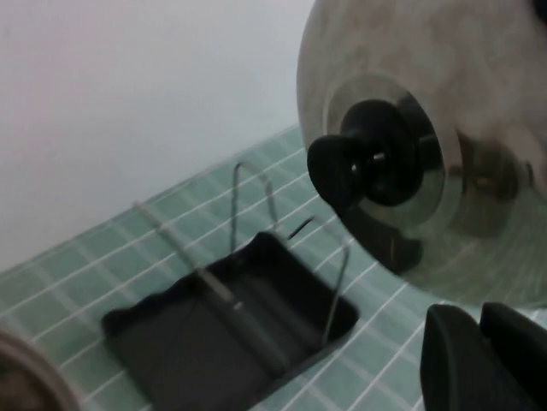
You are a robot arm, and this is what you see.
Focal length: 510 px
The estimated distance from the rack at <232, 335> to the point at <381, 336> is 15.5 cm.
The rack at <232, 335> appears at a camera distance of 51.8 cm.
Of the point at <475, 359> and the point at <288, 271>, the one with the larger depth is the point at <288, 271>.
Seen from the camera, the point at <471, 199> lies at a depth of 21.9 cm.
In this image, the depth of the point at <288, 187> is roughly 72.5 cm.
